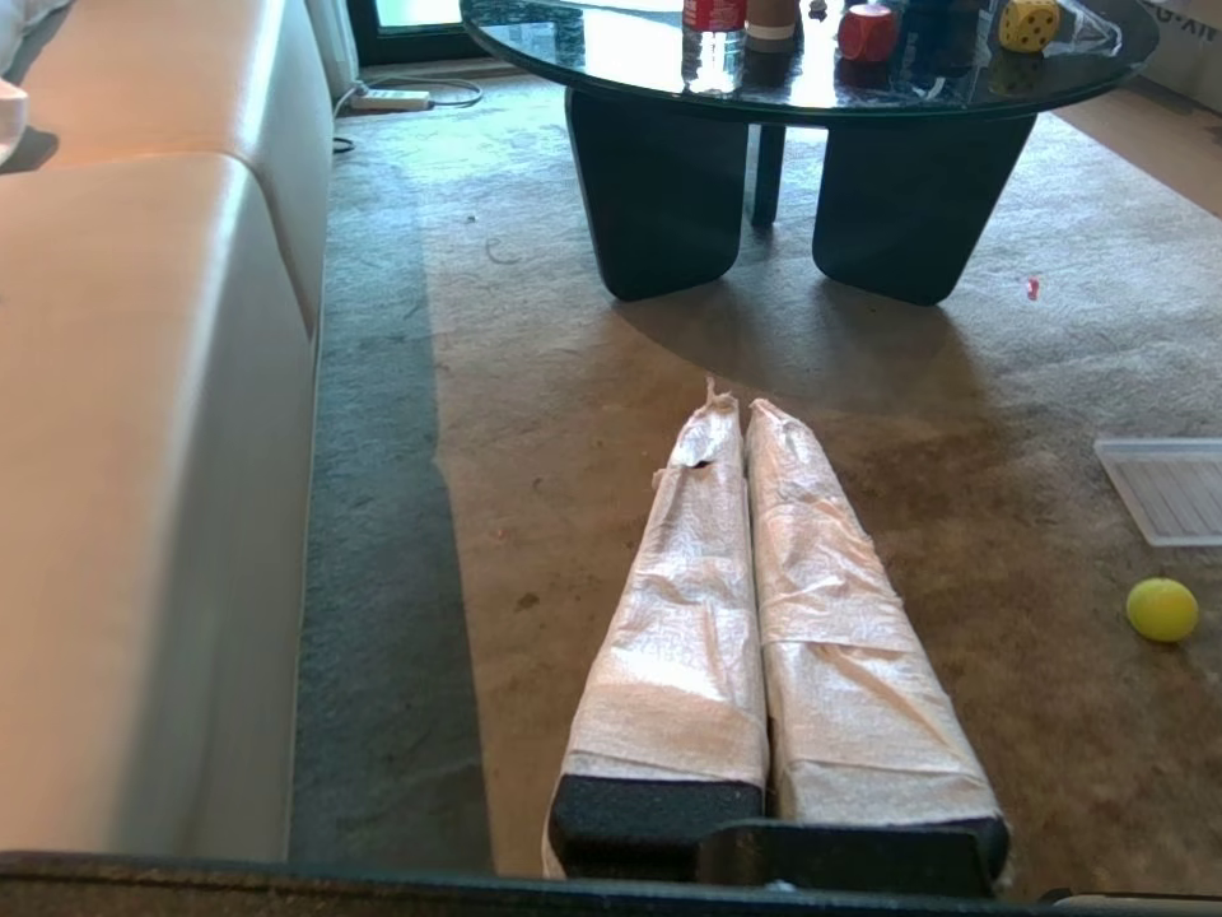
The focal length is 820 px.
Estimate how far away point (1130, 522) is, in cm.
101.0
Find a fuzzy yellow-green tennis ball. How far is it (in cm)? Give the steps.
Location: (1162, 609)
Edges: (1162, 578), (1162, 641)
Size in the image = 641 − 578 = 63 px
True size ≈ 6.6 cm
Distance from the camera = focal length × true size / size in the image = 820 × 6.6 / 63 = 85.9 cm
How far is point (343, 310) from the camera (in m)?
1.325
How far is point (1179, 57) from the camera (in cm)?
204.6
